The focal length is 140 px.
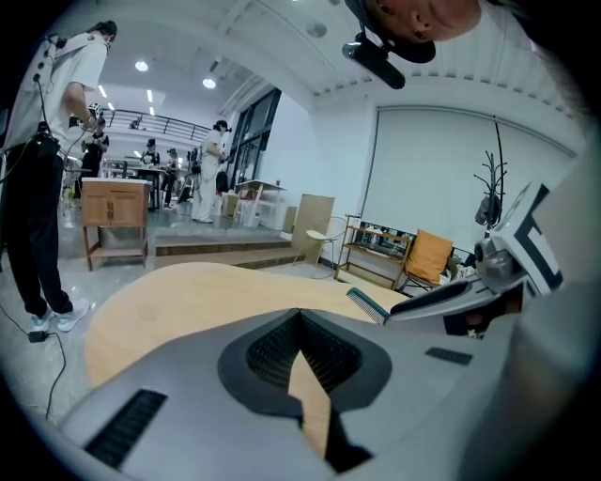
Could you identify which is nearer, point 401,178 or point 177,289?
point 177,289

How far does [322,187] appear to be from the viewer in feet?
6.83

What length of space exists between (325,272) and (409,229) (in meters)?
1.21

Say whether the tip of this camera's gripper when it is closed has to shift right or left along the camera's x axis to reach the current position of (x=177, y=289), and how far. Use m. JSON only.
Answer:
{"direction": "left", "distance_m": 0.327}

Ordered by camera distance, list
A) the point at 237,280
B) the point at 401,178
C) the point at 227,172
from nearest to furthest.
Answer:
1. the point at 237,280
2. the point at 401,178
3. the point at 227,172

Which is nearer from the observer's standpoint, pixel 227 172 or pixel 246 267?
pixel 246 267

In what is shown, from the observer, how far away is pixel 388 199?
5.407ft

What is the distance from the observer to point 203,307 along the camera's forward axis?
277 mm

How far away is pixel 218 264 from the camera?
0.50 m

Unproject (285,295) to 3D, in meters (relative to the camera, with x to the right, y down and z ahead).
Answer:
(-0.038, 0.162, 0.411)

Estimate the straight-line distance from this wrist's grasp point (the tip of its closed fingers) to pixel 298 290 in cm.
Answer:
35.8

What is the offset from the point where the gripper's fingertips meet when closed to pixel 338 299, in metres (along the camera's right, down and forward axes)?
(0.123, 0.136, 0.330)

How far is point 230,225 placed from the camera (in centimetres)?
208.2

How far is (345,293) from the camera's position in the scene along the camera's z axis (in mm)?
482

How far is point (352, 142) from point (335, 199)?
0.89 meters

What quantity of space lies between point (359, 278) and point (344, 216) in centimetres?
85.9

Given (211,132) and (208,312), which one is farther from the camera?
(211,132)

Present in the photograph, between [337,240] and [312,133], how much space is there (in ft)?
6.38

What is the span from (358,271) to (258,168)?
3825mm

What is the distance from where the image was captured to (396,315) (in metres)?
0.11

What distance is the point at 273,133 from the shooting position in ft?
9.42

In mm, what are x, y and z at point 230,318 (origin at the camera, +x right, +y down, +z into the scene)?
(-151, 169, 275)

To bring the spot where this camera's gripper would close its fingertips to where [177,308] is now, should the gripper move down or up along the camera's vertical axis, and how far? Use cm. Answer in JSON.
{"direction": "down", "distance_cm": 9.7}

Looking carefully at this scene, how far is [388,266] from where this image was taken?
1.53m

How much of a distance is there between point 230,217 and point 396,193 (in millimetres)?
2981

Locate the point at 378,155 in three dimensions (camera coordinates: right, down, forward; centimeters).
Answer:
(113.4, -122.5, 167.3)

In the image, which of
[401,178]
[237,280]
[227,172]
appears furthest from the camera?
[227,172]
